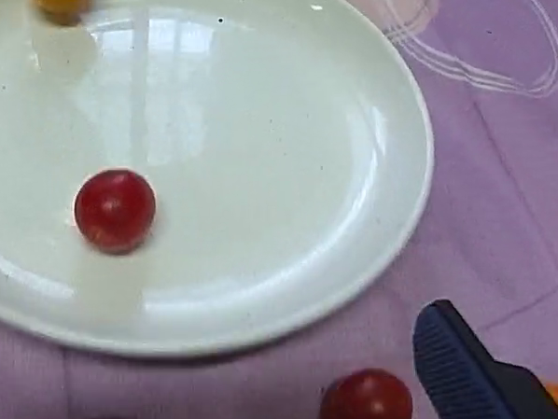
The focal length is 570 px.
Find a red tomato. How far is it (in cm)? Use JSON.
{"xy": [115, 209], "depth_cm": 21.4}
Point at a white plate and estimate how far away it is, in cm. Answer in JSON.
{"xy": [353, 100], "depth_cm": 29.3}
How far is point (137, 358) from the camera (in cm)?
20.7
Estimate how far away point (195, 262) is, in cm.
23.0
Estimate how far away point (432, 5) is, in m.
0.360
